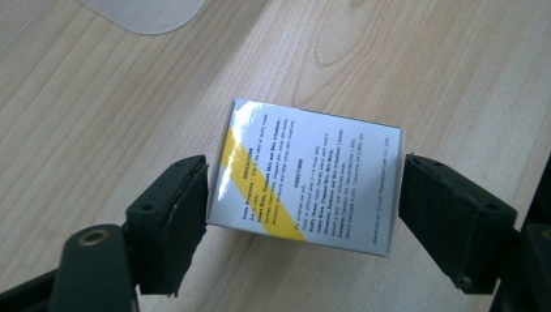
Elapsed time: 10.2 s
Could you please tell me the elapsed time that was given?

10.2 s

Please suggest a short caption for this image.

Gripper around a printed carton

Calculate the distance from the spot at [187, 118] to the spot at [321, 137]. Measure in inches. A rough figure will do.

about 3in

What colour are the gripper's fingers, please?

The gripper's fingers are black.

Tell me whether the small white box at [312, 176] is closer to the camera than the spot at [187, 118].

yes

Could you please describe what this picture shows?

A small white box with a yellow diagonal stripe and printed text sits between two black gripper fingers above a light wood-grain surface.

